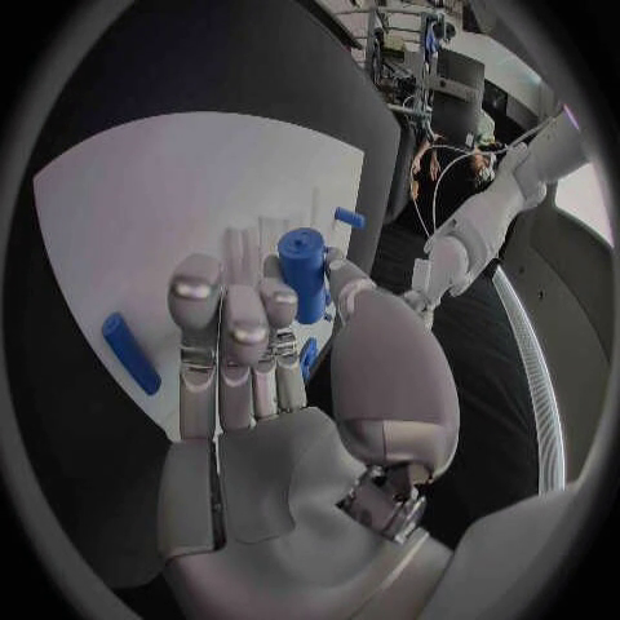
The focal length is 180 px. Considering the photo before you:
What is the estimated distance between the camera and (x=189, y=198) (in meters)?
0.087

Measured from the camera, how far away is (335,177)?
217 millimetres

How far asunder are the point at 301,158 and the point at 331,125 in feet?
0.227

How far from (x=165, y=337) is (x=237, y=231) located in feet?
0.282

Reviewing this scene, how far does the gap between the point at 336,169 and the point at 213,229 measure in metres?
0.185

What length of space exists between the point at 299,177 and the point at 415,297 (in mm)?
286

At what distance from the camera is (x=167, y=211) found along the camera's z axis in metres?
0.078

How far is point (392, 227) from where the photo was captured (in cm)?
229.3

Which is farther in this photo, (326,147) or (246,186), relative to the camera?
(326,147)

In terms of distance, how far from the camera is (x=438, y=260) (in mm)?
270

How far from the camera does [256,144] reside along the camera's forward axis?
10.9cm

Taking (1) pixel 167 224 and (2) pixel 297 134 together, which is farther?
(2) pixel 297 134

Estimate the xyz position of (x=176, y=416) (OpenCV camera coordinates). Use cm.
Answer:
(-12.8, 8.6, 12.9)

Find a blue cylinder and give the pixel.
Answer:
[305, 271]

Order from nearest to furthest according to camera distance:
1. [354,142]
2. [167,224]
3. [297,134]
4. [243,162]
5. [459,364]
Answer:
[167,224] → [243,162] → [297,134] → [354,142] → [459,364]

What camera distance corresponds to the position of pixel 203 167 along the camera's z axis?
0.282ft

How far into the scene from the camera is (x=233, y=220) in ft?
0.397

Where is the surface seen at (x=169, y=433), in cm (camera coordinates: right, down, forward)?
(-13.8, 10.1, 12.5)
